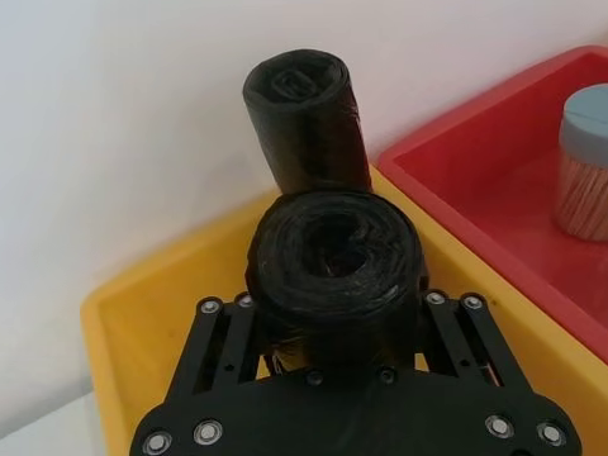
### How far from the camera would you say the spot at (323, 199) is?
Roughly 14.6 cm.

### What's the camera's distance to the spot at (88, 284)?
Roughly 29.1 cm.

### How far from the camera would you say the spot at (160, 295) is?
Roughly 29.8 cm.

